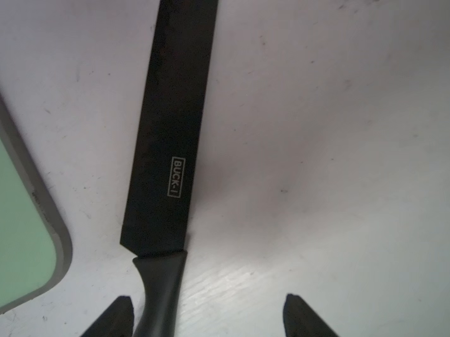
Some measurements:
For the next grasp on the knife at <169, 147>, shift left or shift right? left
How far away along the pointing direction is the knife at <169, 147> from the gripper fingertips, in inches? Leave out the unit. 2.8
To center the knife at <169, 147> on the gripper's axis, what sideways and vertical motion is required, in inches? left: 1.0, up: 1.9
